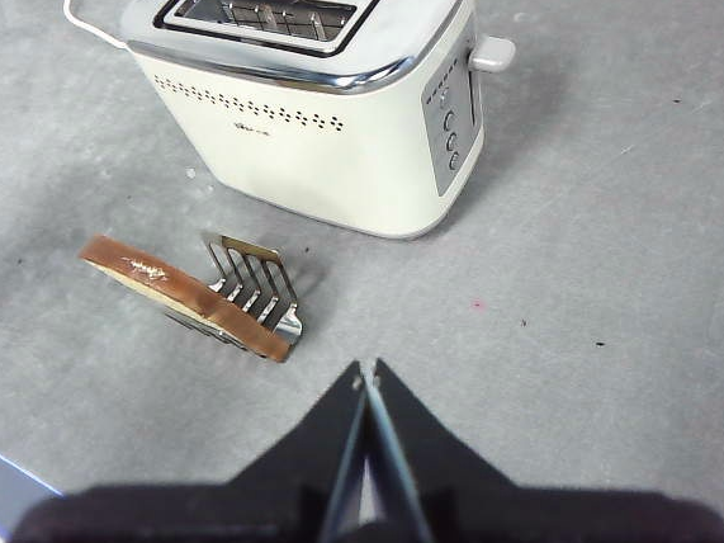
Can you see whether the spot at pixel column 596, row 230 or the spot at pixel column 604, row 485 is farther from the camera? The spot at pixel column 596, row 230.
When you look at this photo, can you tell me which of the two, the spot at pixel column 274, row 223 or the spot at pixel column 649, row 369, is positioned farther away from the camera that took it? The spot at pixel column 274, row 223.
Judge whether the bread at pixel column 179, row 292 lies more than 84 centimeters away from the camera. No.
